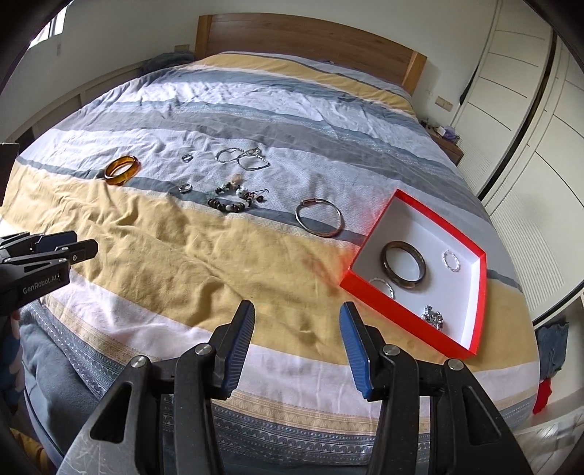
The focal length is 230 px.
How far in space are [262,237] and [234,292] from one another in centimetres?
8.1

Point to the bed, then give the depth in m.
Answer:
(182, 270), 0.219 m

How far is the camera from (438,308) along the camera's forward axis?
258 millimetres

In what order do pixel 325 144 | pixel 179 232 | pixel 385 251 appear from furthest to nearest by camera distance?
pixel 325 144, pixel 385 251, pixel 179 232

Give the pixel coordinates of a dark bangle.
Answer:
(404, 269)

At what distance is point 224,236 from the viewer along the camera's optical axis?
26.8cm

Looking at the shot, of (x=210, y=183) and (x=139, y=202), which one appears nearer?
(x=139, y=202)

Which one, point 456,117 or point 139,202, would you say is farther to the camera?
point 456,117

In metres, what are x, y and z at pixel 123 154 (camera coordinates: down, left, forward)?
(-0.192, 0.353, 0.325)

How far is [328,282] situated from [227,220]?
151mm

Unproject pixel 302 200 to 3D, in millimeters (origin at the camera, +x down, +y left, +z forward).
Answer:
(-72, -7, 331)

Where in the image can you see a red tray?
[379, 298]

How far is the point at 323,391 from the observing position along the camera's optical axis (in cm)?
17.5

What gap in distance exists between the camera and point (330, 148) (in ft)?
1.495

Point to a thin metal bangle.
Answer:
(319,223)

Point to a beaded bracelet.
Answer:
[235,199]

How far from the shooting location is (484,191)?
1.089 meters

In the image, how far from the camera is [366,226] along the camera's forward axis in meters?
0.323

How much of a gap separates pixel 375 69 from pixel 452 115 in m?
0.831

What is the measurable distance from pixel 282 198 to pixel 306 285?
14.4 cm

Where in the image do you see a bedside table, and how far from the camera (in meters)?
[445,144], 1.307 meters

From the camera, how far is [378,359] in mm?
71

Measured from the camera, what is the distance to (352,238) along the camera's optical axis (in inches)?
12.00
